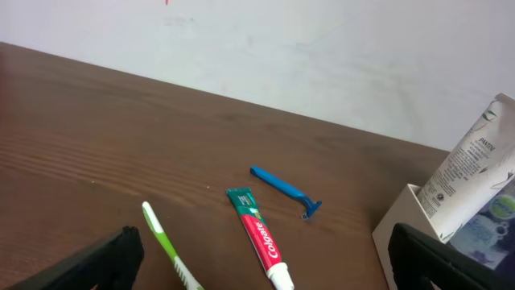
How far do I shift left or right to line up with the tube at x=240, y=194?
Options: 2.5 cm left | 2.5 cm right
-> 2.5 cm left
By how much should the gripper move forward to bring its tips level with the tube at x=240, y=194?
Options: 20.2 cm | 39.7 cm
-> 20.2 cm
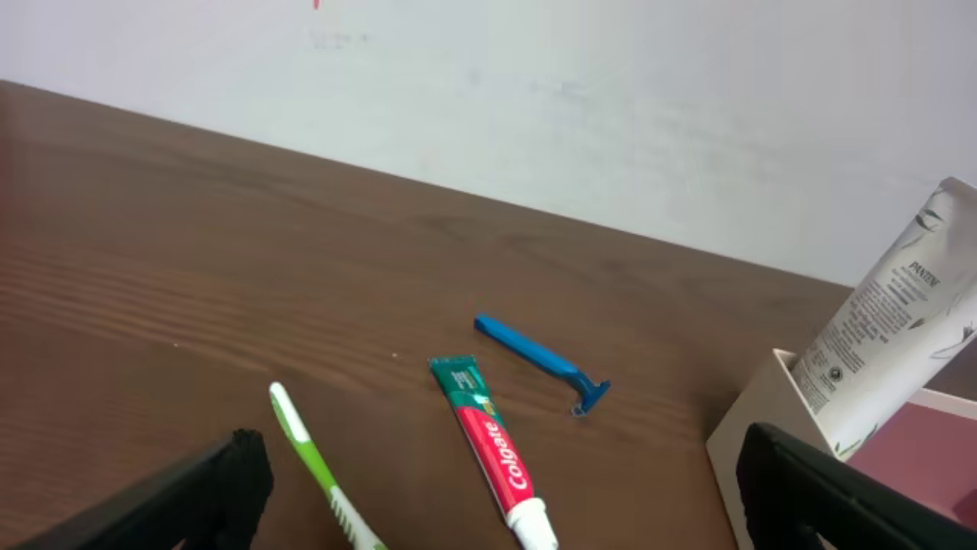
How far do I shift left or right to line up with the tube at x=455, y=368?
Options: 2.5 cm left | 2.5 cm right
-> 2.5 cm left
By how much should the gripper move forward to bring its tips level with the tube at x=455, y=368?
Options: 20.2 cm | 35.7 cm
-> 20.2 cm
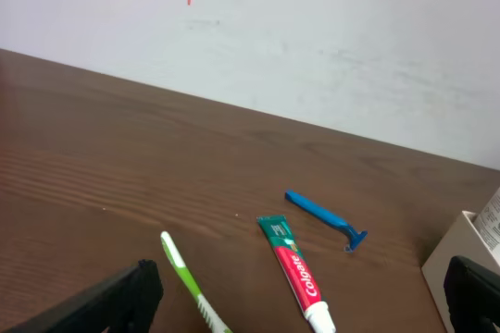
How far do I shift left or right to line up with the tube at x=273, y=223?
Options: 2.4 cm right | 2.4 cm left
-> 2.4 cm left
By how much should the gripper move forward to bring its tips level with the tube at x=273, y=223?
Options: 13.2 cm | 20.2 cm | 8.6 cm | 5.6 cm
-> 20.2 cm
